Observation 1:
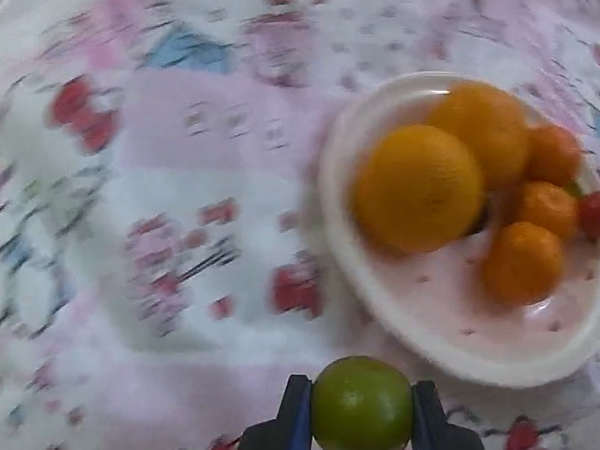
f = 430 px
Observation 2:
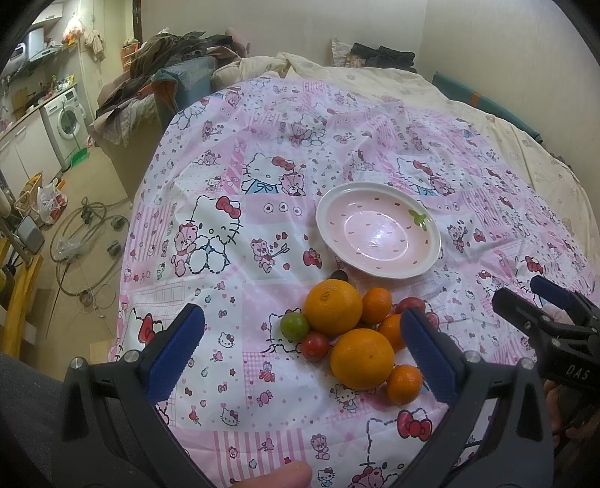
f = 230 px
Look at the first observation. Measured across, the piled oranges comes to 6.7 centimeters.
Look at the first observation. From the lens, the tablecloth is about 16.6 centimeters away.
